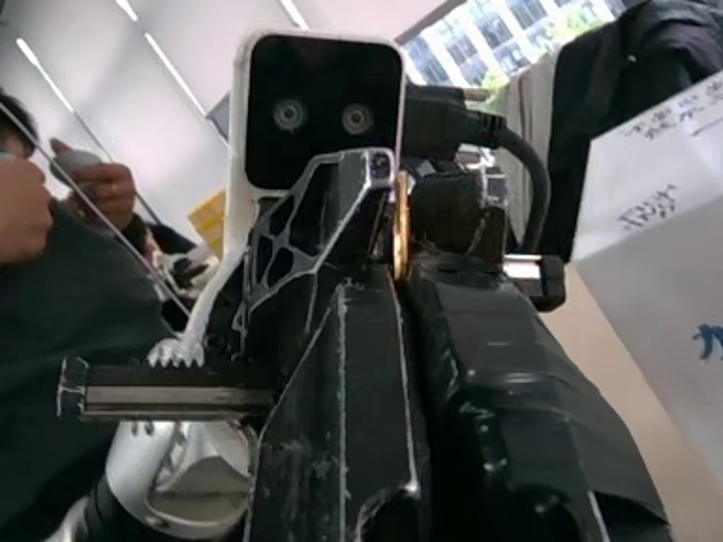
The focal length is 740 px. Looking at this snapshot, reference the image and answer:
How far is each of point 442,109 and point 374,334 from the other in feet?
0.41

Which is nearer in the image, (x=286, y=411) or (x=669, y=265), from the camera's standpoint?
(x=286, y=411)

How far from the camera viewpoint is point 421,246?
4.02 inches

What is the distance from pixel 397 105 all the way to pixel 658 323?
0.11 metres

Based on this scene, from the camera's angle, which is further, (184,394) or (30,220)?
(30,220)

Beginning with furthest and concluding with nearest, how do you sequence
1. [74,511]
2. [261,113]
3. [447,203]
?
1. [74,511]
2. [261,113]
3. [447,203]

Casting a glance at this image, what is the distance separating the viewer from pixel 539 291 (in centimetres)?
15.2

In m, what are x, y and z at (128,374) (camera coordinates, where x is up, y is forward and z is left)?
(-0.020, 0.144, 0.046)

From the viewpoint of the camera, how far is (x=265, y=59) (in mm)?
174

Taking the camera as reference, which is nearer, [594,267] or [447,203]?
[447,203]

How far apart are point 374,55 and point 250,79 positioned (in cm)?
3.1

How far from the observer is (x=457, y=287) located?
0.257ft

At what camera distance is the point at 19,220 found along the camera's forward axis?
0.66 metres

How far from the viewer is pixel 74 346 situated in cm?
71.1

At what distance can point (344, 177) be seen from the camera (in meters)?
0.10

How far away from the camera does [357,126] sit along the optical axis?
0.18 m

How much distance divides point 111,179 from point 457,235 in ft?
2.54

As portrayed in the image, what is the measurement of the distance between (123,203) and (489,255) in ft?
2.55

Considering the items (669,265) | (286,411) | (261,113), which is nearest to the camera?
(286,411)

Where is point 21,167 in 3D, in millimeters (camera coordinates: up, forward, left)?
(98, 682, 324)

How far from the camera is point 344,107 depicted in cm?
17.9

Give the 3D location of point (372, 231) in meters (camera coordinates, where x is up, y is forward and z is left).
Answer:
(0.005, 0.098, -0.001)

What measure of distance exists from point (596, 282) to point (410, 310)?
0.17m
